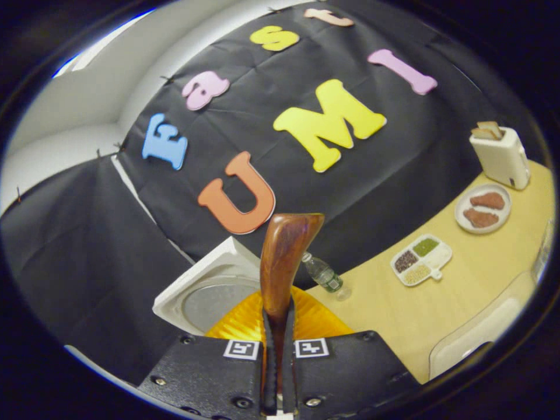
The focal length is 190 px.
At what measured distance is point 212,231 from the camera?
0.806 metres

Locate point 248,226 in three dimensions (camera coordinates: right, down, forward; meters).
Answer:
(-0.130, 0.075, 0.759)

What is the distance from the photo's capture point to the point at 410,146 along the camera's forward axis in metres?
0.528

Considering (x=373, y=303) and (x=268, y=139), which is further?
(x=268, y=139)

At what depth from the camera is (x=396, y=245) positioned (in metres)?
0.560

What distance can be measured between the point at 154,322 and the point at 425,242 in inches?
48.52

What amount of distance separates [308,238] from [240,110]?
78.0cm

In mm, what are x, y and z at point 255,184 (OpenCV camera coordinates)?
(-96, -113, 721)

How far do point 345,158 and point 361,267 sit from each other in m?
0.447

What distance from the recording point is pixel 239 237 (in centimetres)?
78.0

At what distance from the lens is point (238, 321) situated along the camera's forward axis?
87 millimetres

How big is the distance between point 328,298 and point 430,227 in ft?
1.486

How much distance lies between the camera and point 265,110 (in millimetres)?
655

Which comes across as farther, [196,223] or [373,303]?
[196,223]

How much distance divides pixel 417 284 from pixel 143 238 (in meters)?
1.012

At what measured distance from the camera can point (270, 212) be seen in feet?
2.382

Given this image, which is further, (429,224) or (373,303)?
(429,224)

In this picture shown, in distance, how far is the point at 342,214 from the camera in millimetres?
666

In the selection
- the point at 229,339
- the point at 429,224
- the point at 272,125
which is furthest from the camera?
the point at 272,125

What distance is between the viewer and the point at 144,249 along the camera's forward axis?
0.649 m

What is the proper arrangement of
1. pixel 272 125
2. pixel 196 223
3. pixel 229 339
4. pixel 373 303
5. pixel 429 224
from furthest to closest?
pixel 196 223
pixel 272 125
pixel 429 224
pixel 373 303
pixel 229 339

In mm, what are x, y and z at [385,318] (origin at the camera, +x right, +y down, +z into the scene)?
(261, 298, 330)

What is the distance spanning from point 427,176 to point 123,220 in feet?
4.246
